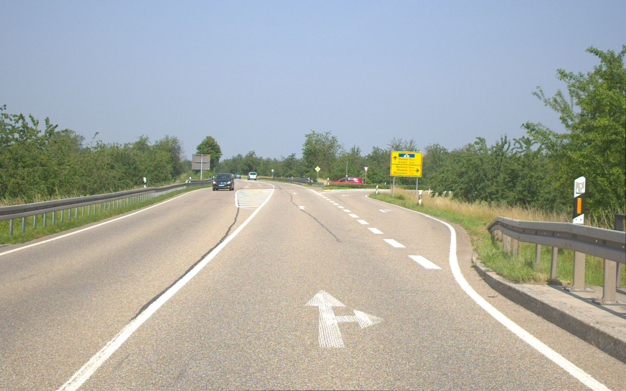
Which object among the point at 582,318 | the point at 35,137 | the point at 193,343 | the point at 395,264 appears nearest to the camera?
the point at 193,343

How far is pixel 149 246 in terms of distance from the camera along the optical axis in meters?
21.7

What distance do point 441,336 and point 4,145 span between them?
166 feet

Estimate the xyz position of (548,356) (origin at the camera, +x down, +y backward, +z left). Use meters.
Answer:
(1.37, -9.34, -1.99)

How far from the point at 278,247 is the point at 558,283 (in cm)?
887

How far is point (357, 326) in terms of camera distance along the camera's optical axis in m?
10.8

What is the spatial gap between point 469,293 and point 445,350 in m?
4.72

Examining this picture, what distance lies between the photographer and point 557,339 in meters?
10.3

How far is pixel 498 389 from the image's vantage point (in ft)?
25.9

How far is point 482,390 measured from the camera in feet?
25.9

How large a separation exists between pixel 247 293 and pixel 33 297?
2.53 metres

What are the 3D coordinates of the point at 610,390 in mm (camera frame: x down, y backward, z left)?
(1405, -7935, -2130)

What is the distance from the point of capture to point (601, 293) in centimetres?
1274

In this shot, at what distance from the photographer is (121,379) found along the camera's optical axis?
800 centimetres

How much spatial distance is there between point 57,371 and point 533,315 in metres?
5.72

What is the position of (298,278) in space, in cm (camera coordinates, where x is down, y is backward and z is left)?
(122, -1568, 18)

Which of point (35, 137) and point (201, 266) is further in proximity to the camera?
point (35, 137)

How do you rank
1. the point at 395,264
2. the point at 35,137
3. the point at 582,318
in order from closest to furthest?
the point at 582,318 < the point at 395,264 < the point at 35,137

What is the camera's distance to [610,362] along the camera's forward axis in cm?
907

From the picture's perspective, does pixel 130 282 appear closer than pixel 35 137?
Yes

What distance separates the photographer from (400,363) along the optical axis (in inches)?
350

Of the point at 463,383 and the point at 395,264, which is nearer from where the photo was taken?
the point at 463,383

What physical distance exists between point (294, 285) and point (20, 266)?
5.14 m
